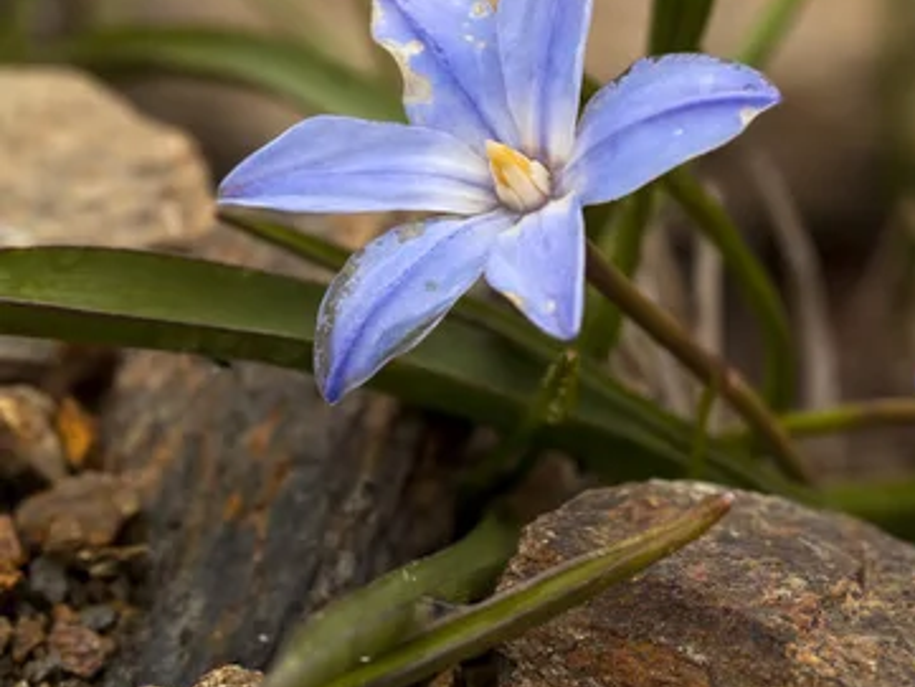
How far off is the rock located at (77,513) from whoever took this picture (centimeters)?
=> Around 21.1 cm.
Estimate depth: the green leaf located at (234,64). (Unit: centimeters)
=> Somewhere near 27.1 cm.
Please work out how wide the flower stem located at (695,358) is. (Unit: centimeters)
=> Close to 0.2 cm.
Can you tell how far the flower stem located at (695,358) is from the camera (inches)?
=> The depth is 8.4 in.
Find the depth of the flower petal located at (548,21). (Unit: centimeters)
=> About 19.1 cm from the camera.
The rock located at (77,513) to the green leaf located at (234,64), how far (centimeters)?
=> They're about 7.0 cm apart.
